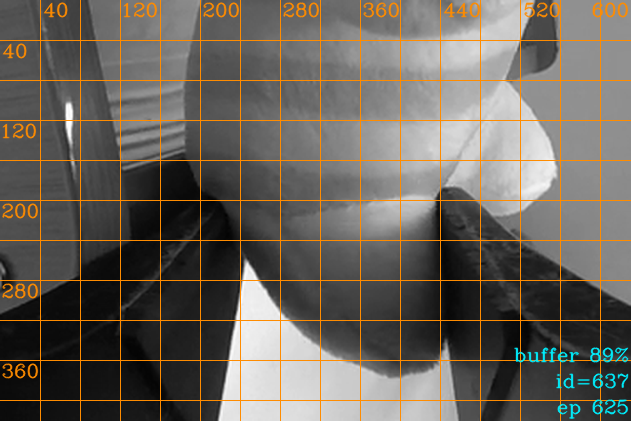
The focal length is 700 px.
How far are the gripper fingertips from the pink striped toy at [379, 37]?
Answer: Roughly 0.054 m.
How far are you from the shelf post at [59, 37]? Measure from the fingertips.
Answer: Roughly 0.067 m.
